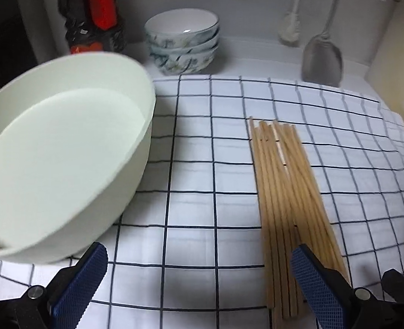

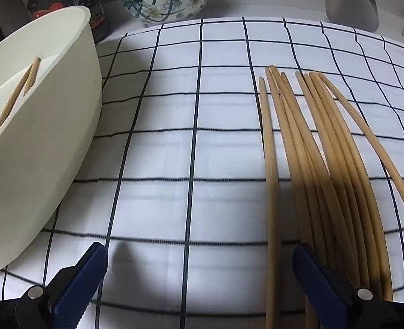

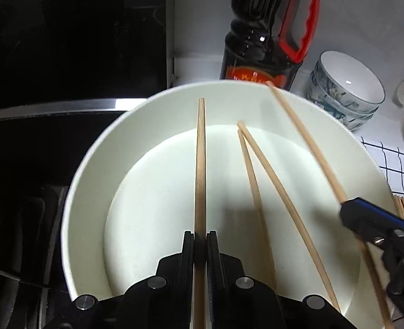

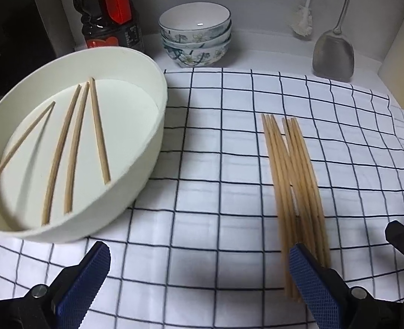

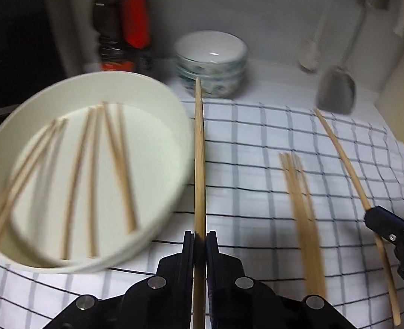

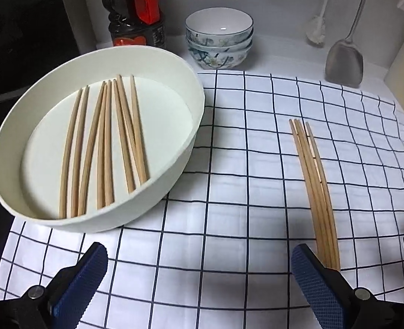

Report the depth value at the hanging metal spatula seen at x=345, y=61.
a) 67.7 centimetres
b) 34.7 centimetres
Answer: b
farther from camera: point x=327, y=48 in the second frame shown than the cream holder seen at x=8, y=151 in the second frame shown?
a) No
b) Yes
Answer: b
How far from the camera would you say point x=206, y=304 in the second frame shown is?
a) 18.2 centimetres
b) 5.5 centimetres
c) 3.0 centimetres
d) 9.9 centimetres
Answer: d
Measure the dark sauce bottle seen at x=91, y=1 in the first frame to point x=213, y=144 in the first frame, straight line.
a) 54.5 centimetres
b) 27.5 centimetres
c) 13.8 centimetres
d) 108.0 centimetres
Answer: b
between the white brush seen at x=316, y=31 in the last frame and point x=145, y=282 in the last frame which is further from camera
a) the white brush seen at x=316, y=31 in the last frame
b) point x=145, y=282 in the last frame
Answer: a
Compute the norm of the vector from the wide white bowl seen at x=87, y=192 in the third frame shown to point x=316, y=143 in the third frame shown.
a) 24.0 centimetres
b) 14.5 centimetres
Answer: a
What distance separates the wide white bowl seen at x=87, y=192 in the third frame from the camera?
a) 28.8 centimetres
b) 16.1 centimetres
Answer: b
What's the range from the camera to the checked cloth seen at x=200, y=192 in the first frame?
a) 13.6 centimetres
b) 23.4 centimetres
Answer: b
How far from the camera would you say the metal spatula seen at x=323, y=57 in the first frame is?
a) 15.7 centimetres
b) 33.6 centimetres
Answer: b
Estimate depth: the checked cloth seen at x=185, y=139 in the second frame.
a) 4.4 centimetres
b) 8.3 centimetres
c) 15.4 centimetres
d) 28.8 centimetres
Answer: c
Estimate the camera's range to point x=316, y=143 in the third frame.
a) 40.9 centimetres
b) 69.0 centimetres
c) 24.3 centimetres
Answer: c
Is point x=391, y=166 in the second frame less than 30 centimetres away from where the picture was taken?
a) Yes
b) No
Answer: a
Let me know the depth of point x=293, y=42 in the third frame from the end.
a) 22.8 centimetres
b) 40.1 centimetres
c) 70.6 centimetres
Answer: b
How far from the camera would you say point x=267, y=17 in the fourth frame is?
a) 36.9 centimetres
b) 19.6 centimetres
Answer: a
